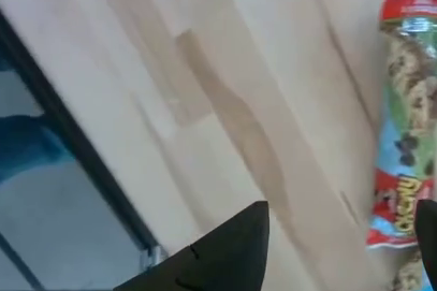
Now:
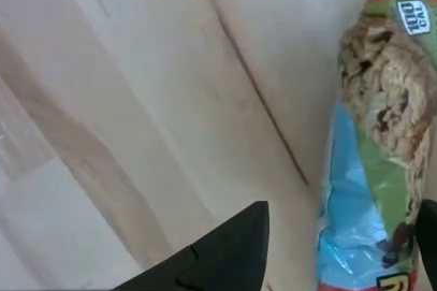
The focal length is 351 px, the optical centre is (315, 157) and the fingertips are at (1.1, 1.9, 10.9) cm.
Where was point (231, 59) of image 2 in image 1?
[332, 51]
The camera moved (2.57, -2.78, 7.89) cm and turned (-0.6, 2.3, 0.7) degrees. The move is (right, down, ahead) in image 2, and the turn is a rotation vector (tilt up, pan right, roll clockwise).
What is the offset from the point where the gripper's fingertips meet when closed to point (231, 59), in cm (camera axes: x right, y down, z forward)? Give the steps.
In image 1: (332, 51)
Lens distortion: small
Corrected for the turn = (332, 51) rotated by (0.6, -2.3, -0.7) degrees = (317, 47)
Parallax in x = 317 − 231 = 86 px
Pixels from centre = 317 − 315 = 2 px
Depth = (focal length × move right − pixels from centre × move ahead) / parallax = (351 × 2.57 − 2 × 7.89) / 86 = (902.07 − 15.78) / 86 = 886.29 / 86 = 10.3 cm
Right of the camera = (x − centre x) × depth / focal length = (231 − 315) × 10.3 / 351 = -2.5 cm
Down from the camera = (y − centre y) × depth / focal length = (59 − 157) × 10.3 / 351 = -2.9 cm
From the fingertips = (right, down, depth) − fingertips = (-2.5, -2.9, 10.3) − (1.1, 1.9, 10.9) = (-3.6, -4.8, -0.6) cm
Between the fingers? no
